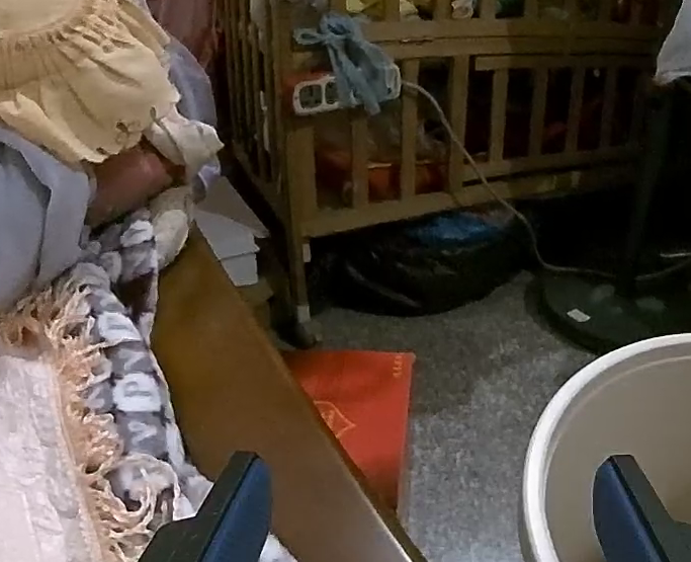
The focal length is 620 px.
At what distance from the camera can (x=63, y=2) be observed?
0.363 meters

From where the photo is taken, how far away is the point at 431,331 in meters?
1.152

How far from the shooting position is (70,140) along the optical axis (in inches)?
13.96

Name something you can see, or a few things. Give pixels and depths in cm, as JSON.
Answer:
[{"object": "red bag", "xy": [365, 405], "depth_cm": 83.0}, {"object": "wooden bed rail", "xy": [340, 466], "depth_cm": 28.2}, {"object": "wooden crib", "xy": [441, 61], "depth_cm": 98.1}]

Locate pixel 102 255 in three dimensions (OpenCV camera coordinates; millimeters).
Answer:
(-171, -19, 415)

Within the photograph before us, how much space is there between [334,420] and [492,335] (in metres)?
0.440

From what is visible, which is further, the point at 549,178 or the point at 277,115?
the point at 549,178

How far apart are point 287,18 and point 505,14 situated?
391 mm

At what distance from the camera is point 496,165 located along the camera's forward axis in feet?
3.673

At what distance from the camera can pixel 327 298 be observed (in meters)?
1.182

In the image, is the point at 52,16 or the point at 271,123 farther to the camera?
the point at 271,123

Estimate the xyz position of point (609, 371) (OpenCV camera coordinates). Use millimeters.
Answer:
(146, 50, 323)

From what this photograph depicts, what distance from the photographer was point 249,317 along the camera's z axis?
1.296ft

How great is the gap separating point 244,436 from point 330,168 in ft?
2.537

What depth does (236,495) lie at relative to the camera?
0.101 meters

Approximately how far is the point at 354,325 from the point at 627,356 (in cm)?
85.9

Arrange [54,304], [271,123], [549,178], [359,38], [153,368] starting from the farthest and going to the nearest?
[549,178], [271,123], [359,38], [54,304], [153,368]

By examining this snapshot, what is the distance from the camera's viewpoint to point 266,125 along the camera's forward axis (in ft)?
3.375
